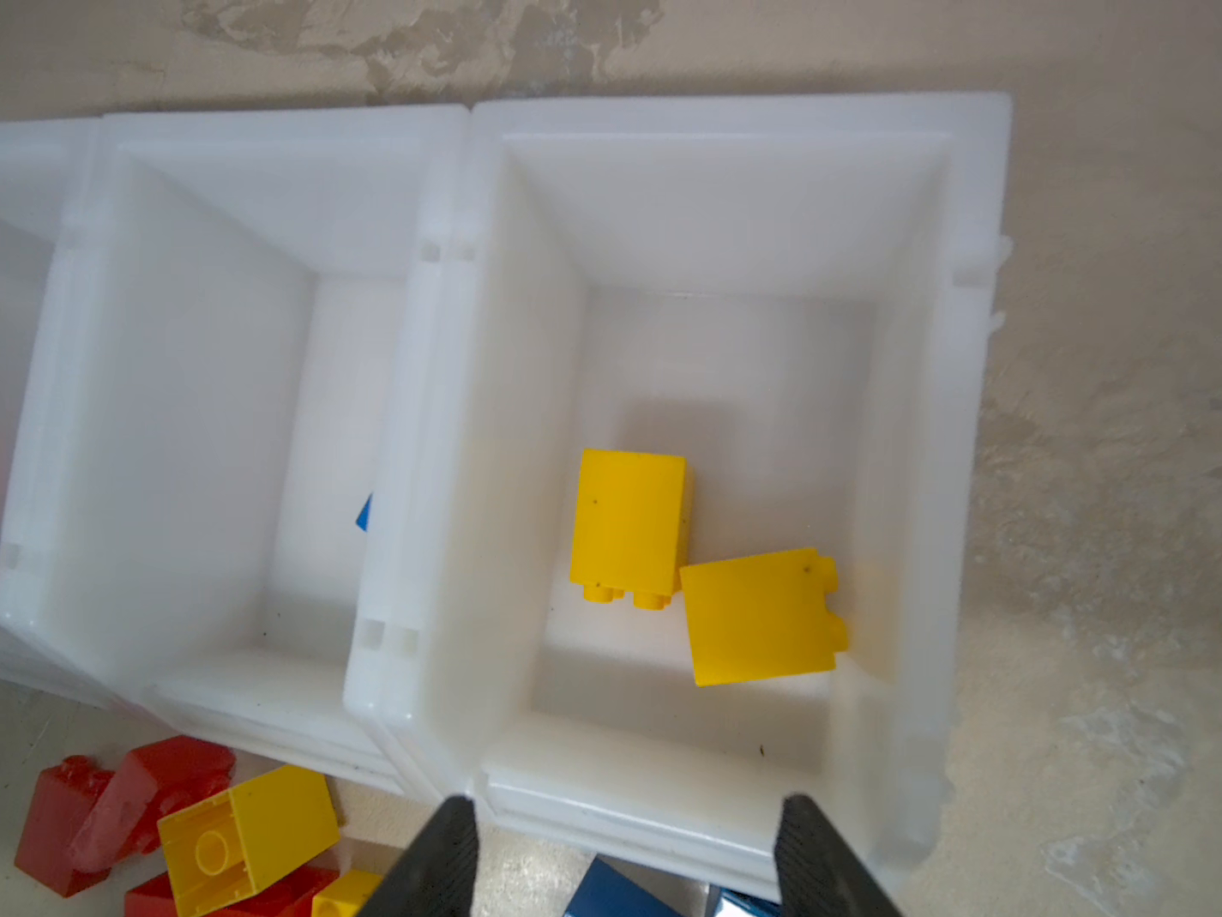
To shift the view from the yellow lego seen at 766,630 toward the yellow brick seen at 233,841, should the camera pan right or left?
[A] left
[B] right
[A]
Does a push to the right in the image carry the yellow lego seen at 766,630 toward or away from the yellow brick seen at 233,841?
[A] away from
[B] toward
[A]
